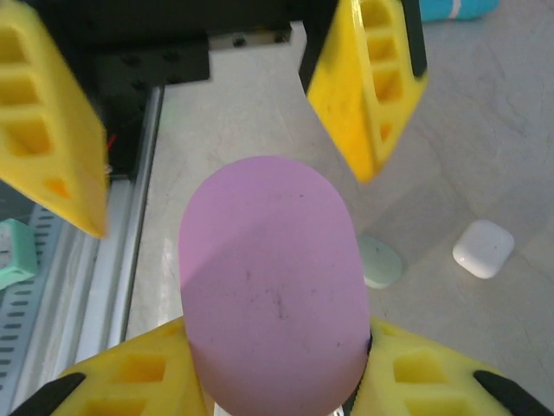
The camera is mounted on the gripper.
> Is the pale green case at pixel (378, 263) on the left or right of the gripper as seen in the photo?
That's right.
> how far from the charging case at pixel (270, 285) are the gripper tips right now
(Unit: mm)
My estimate: 29 mm.
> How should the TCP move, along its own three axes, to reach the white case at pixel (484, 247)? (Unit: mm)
Move 207 mm to the right, 109 mm down and 217 mm forward.
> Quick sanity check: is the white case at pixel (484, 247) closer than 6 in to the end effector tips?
No
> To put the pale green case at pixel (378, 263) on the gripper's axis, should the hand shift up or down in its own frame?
It's down.
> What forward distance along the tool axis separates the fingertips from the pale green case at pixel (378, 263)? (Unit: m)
The pale green case at pixel (378, 263): 0.204 m.
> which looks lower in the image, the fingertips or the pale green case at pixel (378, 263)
The fingertips are lower in the image.
